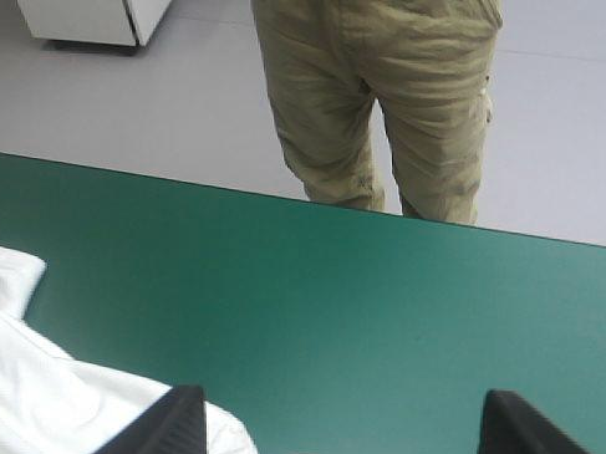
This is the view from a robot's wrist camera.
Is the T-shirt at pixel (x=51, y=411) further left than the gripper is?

yes

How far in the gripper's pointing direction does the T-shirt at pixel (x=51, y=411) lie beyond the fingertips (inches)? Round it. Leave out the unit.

12

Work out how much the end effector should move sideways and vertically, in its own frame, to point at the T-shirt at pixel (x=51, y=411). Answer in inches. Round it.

left 8 / down 7

